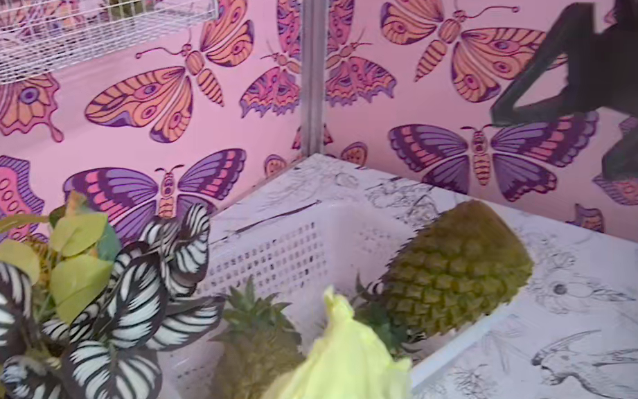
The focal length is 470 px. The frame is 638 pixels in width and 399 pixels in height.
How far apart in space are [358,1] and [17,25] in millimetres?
594

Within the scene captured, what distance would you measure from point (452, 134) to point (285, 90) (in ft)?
1.058

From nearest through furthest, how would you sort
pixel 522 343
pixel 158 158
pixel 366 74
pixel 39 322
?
pixel 39 322, pixel 522 343, pixel 158 158, pixel 366 74

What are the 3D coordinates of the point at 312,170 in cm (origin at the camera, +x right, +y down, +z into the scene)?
(-2.2, -5.1, 97.6)

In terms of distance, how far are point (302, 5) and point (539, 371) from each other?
71.5 centimetres

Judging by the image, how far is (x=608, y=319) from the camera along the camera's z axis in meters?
0.631

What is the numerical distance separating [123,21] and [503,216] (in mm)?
645

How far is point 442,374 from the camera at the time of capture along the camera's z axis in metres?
0.537

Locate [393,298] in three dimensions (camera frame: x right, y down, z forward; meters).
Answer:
(0.071, 0.096, 0.482)

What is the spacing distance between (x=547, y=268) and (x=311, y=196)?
15.26 inches

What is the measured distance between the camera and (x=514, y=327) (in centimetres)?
61.0

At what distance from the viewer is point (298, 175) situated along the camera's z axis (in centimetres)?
96.1

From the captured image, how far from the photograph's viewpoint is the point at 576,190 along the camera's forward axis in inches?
33.12

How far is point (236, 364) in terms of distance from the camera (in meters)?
0.391

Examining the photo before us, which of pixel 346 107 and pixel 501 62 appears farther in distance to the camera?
pixel 346 107

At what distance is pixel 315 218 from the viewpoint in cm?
62.0

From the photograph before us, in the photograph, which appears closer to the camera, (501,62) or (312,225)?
(312,225)

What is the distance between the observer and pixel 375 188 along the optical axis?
0.915 metres

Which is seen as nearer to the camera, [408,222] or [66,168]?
[66,168]

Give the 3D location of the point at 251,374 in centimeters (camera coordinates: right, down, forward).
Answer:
(-5.7, 13.7, 37.1)

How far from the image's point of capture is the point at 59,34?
1.802ft

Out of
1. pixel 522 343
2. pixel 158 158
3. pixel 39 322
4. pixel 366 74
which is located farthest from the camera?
pixel 366 74

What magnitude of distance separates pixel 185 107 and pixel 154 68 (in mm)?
83
